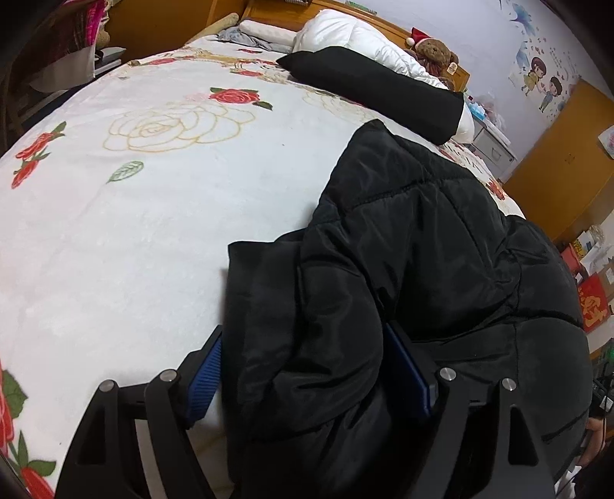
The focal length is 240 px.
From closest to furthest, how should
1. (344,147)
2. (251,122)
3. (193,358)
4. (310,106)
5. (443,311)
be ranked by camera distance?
1. (193,358)
2. (443,311)
3. (251,122)
4. (344,147)
5. (310,106)

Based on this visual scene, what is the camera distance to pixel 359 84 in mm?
467

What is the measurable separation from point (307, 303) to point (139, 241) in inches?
4.59

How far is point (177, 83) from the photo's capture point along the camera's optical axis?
0.31 m

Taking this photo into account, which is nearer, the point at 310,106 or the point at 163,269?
the point at 163,269

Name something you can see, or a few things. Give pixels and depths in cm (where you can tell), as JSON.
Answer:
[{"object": "large black quilted puffer jacket", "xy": [441, 245], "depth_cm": 10.9}, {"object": "teddy bear", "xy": [433, 50]}, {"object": "bed", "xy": [134, 215], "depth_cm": 13.6}, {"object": "black pillow", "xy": [368, 92], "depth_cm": 48.0}]

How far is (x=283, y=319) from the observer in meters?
0.10

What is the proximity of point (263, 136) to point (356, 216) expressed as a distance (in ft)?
0.65

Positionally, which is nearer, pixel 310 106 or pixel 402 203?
pixel 402 203

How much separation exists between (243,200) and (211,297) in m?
0.09

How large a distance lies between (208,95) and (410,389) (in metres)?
0.44

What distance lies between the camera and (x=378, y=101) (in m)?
0.49

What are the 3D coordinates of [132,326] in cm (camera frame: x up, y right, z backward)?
(-3.4, -9.2, -9.9)

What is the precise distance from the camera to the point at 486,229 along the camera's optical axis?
4.48 inches

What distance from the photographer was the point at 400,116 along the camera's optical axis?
1.698 feet

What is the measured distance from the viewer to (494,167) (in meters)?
1.06

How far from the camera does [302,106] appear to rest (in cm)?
35.5

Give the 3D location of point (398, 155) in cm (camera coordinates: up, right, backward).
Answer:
(6.4, 5.7, -12.1)
